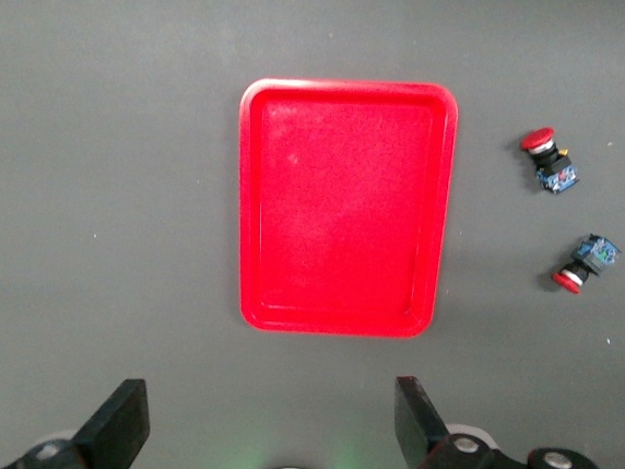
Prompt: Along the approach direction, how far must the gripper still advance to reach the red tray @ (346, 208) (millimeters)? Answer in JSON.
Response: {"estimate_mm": 416}

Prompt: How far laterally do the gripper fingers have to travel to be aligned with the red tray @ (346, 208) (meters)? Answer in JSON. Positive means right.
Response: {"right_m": 0.073}

